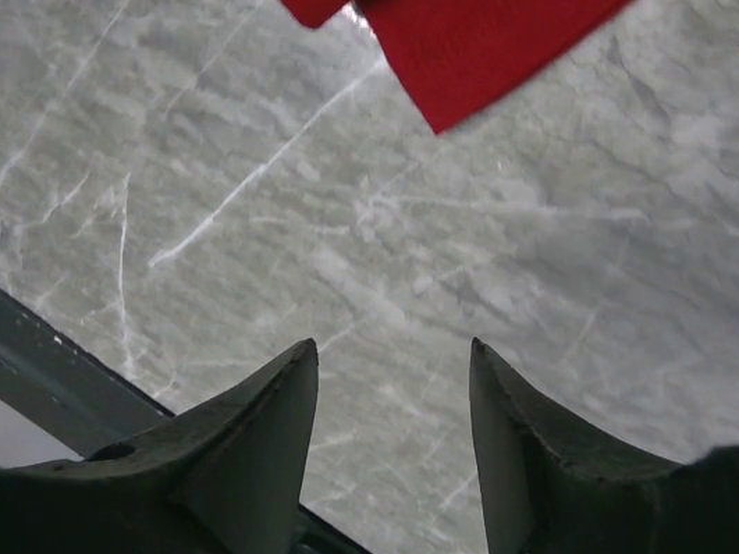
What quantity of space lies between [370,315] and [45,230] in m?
0.190

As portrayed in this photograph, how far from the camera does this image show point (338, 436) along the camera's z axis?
286 millimetres

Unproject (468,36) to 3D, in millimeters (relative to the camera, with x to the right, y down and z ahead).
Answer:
(29, -69, 157)

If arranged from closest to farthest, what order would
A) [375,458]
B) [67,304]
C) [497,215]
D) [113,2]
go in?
[497,215] < [113,2] < [375,458] < [67,304]

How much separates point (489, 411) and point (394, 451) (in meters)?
0.180

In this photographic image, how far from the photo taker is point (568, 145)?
6.49 inches

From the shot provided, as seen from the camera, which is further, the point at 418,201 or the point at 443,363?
the point at 443,363

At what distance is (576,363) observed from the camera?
0.202 m

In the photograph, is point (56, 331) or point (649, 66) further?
point (56, 331)

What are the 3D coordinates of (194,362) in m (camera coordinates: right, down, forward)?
(-0.096, 0.047, 0.307)

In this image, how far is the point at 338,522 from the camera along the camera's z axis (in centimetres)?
33.0

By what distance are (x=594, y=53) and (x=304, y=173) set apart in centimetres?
11.1

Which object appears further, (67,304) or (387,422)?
(67,304)

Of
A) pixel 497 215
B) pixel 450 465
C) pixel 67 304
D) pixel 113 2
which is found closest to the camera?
pixel 497 215

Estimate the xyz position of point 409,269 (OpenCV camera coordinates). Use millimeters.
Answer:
(16, -3, 214)

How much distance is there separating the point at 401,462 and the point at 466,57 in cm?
19.8

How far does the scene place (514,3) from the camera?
0.149 metres

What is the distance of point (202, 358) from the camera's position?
0.302m

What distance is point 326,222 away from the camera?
219 mm

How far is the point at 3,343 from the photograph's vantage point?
382 mm

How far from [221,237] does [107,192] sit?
6.3 centimetres

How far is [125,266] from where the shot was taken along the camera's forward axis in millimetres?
289

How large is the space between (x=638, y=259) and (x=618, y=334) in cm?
3.1
